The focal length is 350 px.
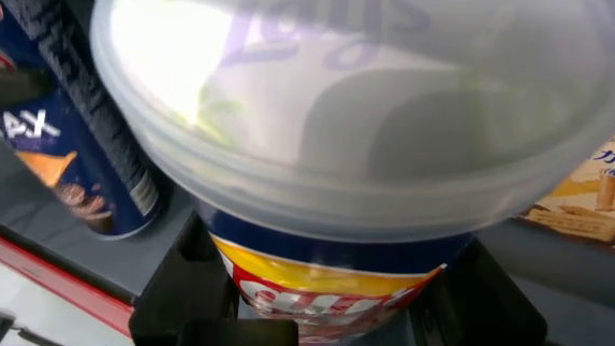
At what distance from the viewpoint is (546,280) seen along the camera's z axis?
0.755 feet

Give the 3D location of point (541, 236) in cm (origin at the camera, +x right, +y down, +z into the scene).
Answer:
(15.8, 4.3, 24.3)

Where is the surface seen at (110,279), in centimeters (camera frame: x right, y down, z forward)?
(-16.2, 8.8, 28.1)

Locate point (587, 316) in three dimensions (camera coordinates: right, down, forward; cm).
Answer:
(16.8, 8.6, 21.9)

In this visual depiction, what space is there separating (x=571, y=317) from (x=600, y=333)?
0.015 m

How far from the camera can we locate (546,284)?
22.9cm

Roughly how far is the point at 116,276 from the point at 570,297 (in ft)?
1.068

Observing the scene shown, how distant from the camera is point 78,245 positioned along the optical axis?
0.304m

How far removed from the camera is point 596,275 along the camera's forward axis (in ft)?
0.752

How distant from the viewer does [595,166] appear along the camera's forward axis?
182 mm

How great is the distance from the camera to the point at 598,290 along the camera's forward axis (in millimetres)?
225

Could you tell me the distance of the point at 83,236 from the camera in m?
0.310

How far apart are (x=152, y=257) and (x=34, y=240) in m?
0.120

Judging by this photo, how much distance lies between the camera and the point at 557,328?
218mm

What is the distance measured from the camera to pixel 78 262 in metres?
0.291
